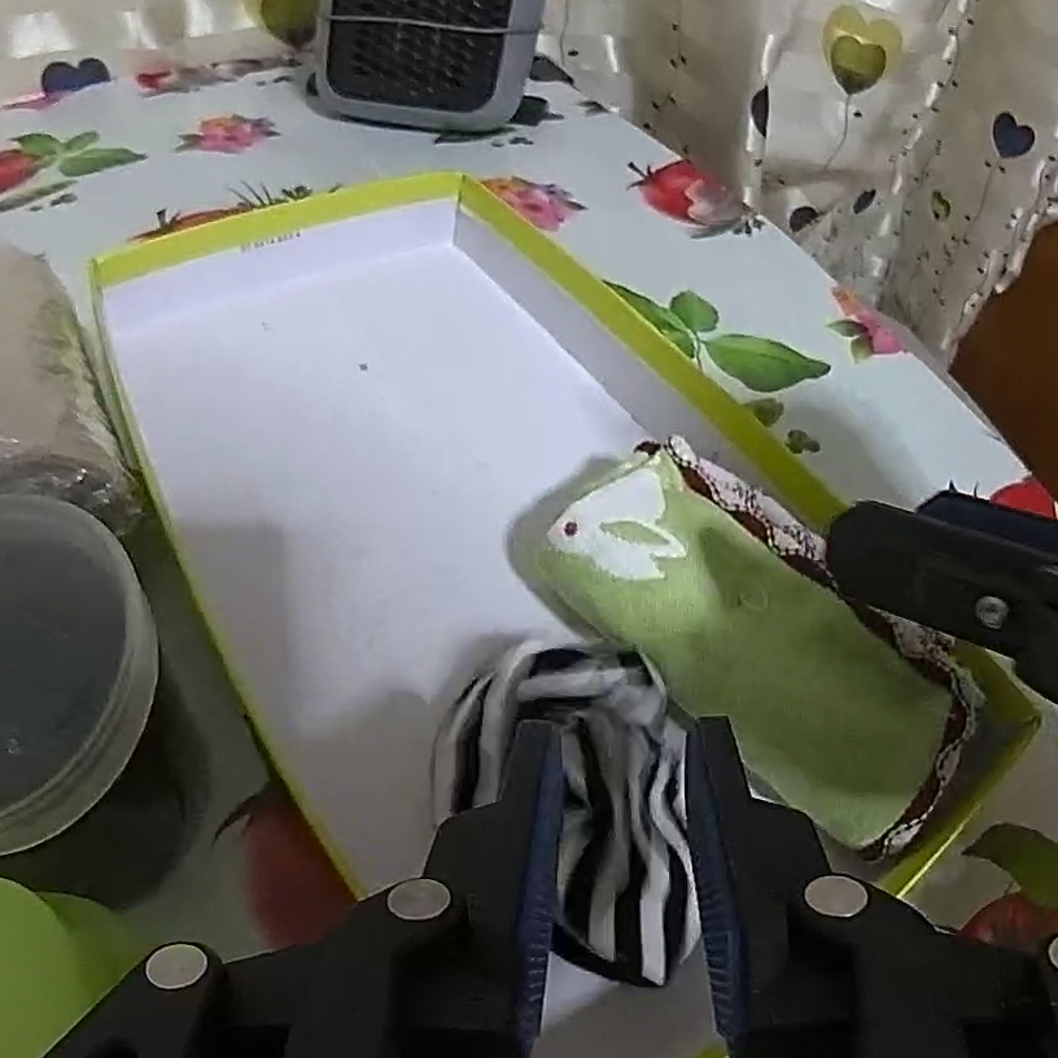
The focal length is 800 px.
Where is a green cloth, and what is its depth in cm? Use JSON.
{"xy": [743, 638], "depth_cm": 17.7}
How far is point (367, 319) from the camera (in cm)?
26.7
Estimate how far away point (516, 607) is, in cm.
20.7
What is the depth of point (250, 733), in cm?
16.9
